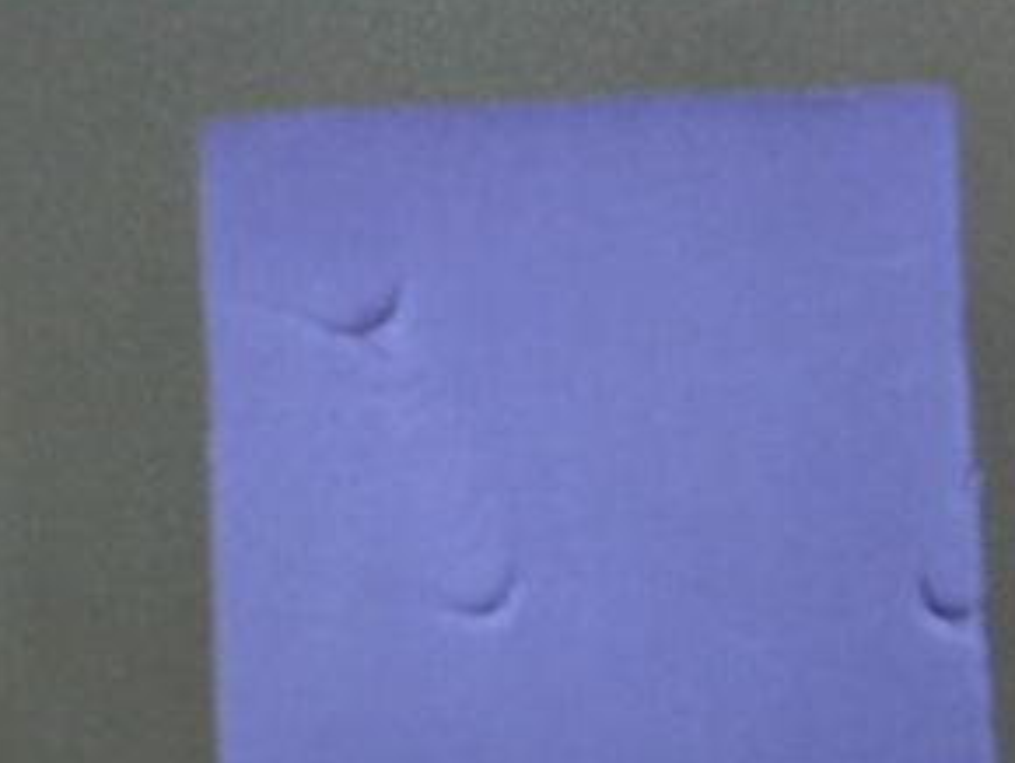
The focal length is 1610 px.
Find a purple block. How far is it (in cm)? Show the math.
Position in the image: (596, 488)
Opposite edges: (214, 493), (969, 457)
Apparent size = sqrt((969 - 214)^2 + (493 - 457)^2) = 756 px
Actual size: about 6.0 cm
Distance from the camera = focal length * actual size / apparent size = 1610 * 6.0 / 756 = 12.8 cm
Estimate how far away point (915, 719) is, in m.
0.13
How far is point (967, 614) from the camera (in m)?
0.13
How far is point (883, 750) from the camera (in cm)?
12.7
